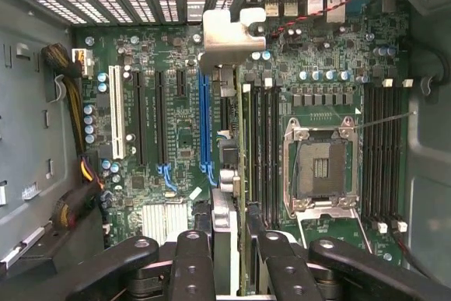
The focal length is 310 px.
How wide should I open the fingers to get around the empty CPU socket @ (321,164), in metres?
0.048 m

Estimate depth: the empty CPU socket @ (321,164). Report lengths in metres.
0.306 m

